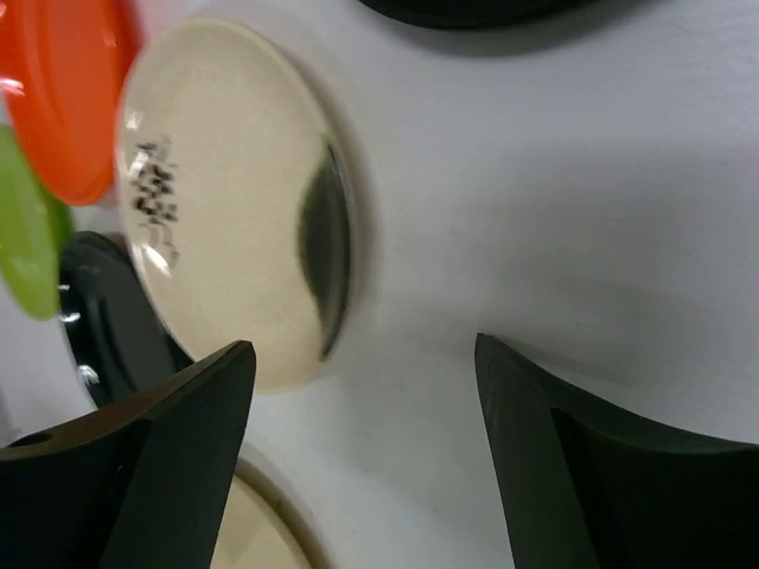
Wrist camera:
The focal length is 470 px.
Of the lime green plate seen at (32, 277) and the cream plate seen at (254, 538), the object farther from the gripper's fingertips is the lime green plate.
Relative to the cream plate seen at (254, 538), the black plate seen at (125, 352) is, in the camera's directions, 3.9 inches left, 4.0 inches up and 1.7 inches forward.
